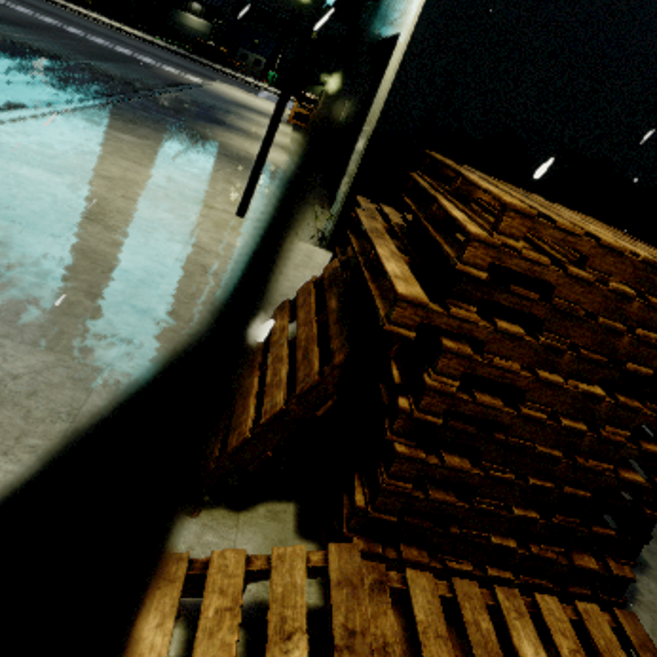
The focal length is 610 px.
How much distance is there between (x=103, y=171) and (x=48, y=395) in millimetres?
6910

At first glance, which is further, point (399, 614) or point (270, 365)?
point (270, 365)

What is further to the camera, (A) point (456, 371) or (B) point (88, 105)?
(B) point (88, 105)

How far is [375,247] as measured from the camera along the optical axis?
3894 millimetres

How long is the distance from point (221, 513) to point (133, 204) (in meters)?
6.66

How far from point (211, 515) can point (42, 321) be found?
103 inches

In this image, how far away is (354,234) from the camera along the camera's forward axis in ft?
15.9

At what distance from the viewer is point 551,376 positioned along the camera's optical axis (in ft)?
11.2

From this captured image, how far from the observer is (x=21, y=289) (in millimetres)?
6317

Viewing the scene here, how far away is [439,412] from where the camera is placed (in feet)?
11.4

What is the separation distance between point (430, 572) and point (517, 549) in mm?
565

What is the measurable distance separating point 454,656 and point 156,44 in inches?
2362

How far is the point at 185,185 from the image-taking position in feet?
39.7

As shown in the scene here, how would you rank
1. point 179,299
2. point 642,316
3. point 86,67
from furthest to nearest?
point 86,67
point 179,299
point 642,316

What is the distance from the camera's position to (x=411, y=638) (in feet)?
11.8

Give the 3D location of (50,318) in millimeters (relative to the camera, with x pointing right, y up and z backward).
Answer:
(-2433, 151, -6023)

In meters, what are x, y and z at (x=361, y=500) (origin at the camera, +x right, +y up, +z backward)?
(0.22, -0.99, -3.80)

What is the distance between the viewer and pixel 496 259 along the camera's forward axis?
3.11 m

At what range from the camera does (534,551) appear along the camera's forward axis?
3.89m

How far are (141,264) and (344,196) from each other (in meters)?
4.46

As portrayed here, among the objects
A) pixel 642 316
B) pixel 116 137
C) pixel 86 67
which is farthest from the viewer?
pixel 86 67

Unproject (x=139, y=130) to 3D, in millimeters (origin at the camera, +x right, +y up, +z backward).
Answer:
(-4565, 4942, -15376)
